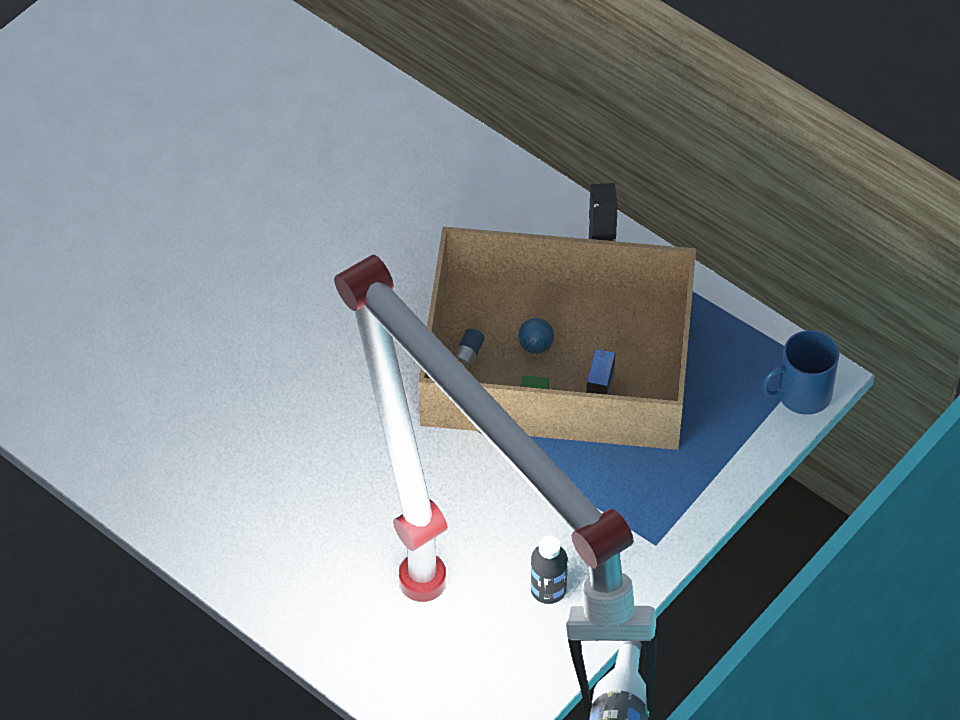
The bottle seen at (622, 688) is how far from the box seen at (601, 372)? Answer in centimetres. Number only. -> 74
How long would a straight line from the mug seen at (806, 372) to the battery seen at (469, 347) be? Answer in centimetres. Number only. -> 53
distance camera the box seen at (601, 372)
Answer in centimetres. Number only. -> 425
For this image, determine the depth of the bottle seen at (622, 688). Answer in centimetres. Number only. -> 364
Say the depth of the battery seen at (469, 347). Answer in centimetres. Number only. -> 432
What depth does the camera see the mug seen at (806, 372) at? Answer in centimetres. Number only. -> 433
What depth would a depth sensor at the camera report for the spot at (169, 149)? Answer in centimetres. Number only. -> 460
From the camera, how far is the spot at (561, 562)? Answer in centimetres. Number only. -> 402
